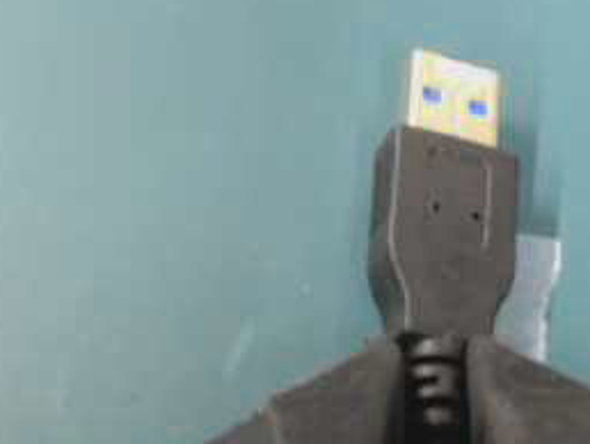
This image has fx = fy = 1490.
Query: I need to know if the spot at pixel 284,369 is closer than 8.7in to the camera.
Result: Yes.
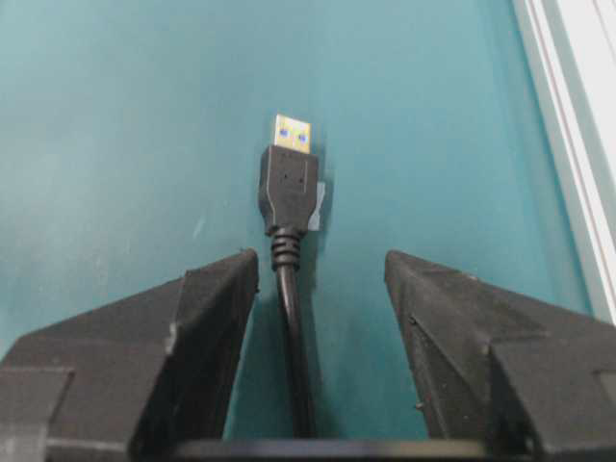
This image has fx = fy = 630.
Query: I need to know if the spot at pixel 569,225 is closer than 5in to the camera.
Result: No.
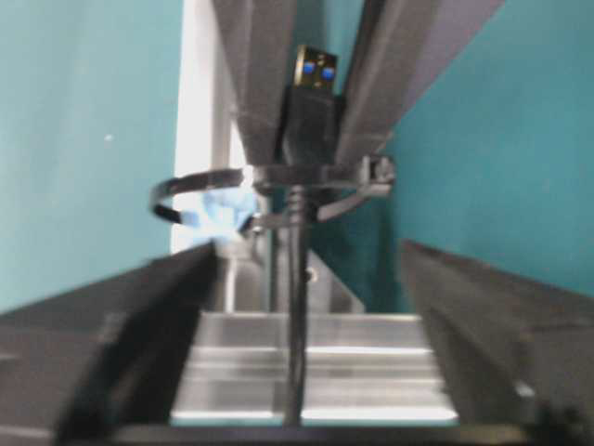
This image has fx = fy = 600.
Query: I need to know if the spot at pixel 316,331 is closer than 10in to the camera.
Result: Yes.
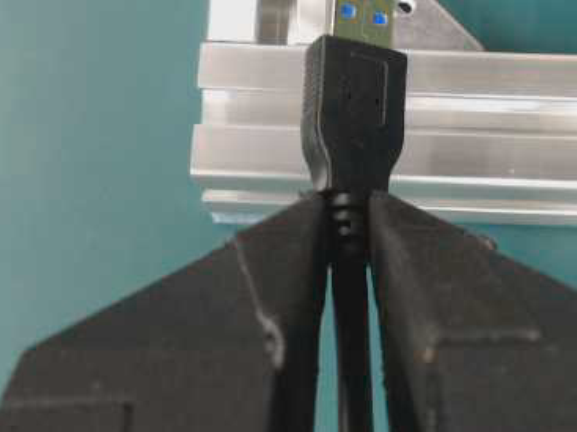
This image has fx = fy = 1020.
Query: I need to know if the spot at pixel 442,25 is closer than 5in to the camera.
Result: No.
